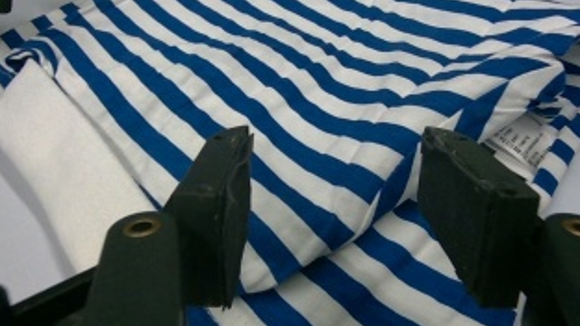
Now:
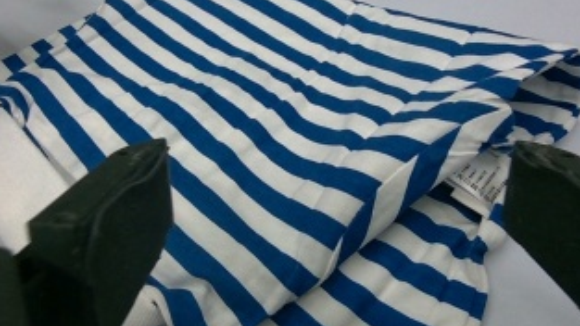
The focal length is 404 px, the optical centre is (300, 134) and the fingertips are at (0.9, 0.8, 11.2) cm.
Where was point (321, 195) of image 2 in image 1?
[358, 150]
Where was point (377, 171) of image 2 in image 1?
[417, 125]
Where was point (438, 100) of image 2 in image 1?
[482, 60]
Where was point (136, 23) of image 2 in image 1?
out of view
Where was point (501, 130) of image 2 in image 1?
[551, 88]
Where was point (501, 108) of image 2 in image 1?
[552, 64]
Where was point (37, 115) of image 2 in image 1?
[66, 68]
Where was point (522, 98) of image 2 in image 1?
[565, 70]
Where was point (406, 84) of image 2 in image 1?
[444, 49]
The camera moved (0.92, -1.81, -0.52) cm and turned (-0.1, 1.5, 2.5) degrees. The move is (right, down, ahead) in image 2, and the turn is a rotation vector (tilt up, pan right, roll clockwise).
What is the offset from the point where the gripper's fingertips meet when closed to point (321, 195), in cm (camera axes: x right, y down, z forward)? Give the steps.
In image 1: (358, 150)
Lens distortion: small
With the camera's turn undone = (358, 150) rotated by (0.1, -1.5, -2.5) degrees = (348, 147)
Parallax in y = 147 - 195 = -48 px
Pixels from centre = 147 - 134 = 13 px
Depth = (focal length * move down - pixels from centre * move ahead) / parallax = (404 * (-1.81) - 13 * (-0.52)) / (-48) = (-731.24 - (-6.76)) / (-48) = -724.48 / (-48) = 15.1 cm
Right of the camera = (x - centre x) * depth / focal length = (321 - 300) * 15.1 / 404 = 0.8 cm
Down from the camera = (y - centre y) * depth / focal length = (195 - 134) * 15.1 / 404 = 2.3 cm
Offset = (right, down, depth) - fingertips = (0.8, 2.3, 15.1) - (0.9, 0.8, 11.2) = (-0.1, 1.5, 3.9) cm
Between the fingers? no
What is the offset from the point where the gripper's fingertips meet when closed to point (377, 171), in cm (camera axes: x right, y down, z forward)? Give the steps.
In image 1: (417, 125)
Lens distortion: small
With the camera's turn undone = (417, 125) rotated by (0.1, -1.5, -2.5) degrees = (405, 120)
Parallax in y = 120 - 171 = -51 px
Pixels from centre = 120 - 134 = -14 px
Depth = (focal length * move down - pixels from centre * move ahead) / parallax = (404 * (-1.81) - (-14) * (-0.52)) / (-51) = (-731.24 - 7.28) / (-51) = -738.52 / (-51) = 14.5 cm
Right of the camera = (x - centre x) * depth / focal length = (377 - 300) * 14.5 / 404 = 2.8 cm
Down from the camera = (y - centre y) * depth / focal length = (171 - 134) * 14.5 / 404 = 1.3 cm
Offset = (right, down, depth) - fingertips = (2.8, 1.3, 14.5) - (0.9, 0.8, 11.2) = (1.9, 0.5, 3.3) cm
Between the fingers? no
